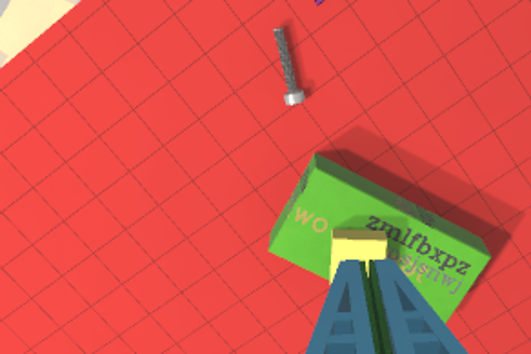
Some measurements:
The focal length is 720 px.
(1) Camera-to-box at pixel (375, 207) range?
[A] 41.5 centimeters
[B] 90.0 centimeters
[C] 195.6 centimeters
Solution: A
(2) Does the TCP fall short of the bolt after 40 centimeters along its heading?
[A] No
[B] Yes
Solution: A
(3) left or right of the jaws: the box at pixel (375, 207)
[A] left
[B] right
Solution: B
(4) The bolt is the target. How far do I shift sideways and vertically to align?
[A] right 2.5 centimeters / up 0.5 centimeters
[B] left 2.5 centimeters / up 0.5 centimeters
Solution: B
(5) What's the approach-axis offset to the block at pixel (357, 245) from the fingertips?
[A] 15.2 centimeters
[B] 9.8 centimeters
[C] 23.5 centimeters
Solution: C
